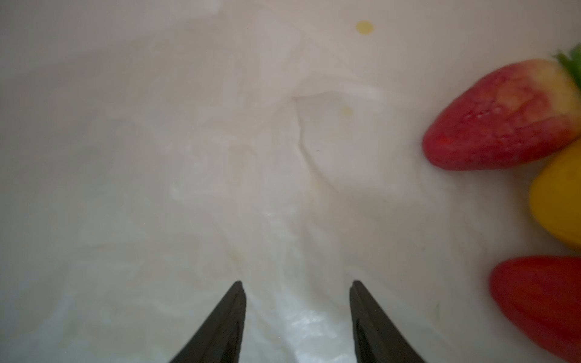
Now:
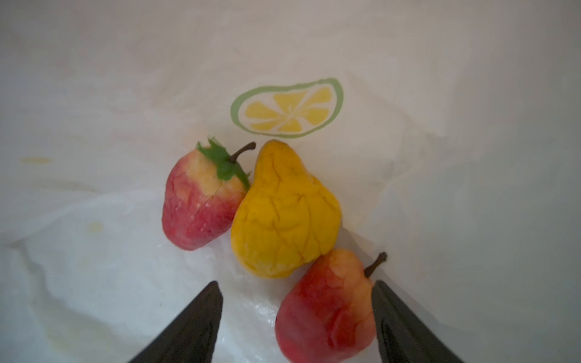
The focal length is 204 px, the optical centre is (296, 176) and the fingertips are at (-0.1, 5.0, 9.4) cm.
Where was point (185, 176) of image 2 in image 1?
[528, 81]
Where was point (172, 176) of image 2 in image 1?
[501, 77]
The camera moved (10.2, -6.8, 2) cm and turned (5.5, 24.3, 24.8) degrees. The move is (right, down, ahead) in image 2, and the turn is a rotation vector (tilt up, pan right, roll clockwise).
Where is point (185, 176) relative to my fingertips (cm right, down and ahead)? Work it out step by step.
Match in image 1: (528, 81)
Lens distortion: small
Without the rotation = (528, 81) rotated by (-5.5, -24.3, -24.8) degrees = (349, 76)
Disparity in x = 349 - 185 = 164 px
Pixels from centre = 349 - 296 = 53 px
Depth = (focal length * move right - pixels from centre * move ahead) / disparity = (204 * 10.2 - 53 * 2) / 164 = (2080.8 - 106) / 164 = 1974.8 / 164 = 12.0 cm
Right of the camera = (x - centre x) * depth / focal length = (185 - 296) * 12.0 / 204 = -6.5 cm
Down from the camera = (y - centre y) * depth / focal length = (176 - 176) * 12.0 / 204 = 0.0 cm
From the fingertips = (right, down, depth) - fingertips = (-6.5, 0.0, 12.0) - (-0.1, 5.0, 9.4) = (-6.4, -5.0, 2.6) cm
Between the fingers? no
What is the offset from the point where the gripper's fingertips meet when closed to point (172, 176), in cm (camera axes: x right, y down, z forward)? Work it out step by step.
Match in image 1: (501, 77)
Lens distortion: small
Without the rotation = (501, 77) rotated by (-5.5, -24.3, -24.8) degrees = (333, 76)
Disparity in x = 333 - 172 = 161 px
Pixels from centre = 333 - 296 = 37 px
Depth = (focal length * move right - pixels from centre * move ahead) / disparity = (204 * 10.2 - 37 * 2) / 161 = (2080.8 - 74) / 161 = 2006.8 / 161 = 12.5 cm
Right of the camera = (x - centre x) * depth / focal length = (172 - 296) * 12.5 / 204 = -7.6 cm
Down from the camera = (y - centre y) * depth / focal length = (176 - 176) * 12.5 / 204 = 0.0 cm
From the fingertips = (right, down, depth) - fingertips = (-7.6, 0.0, 12.5) - (-0.1, 5.0, 9.4) = (-7.5, -5.0, 3.1) cm
Between the fingers? no
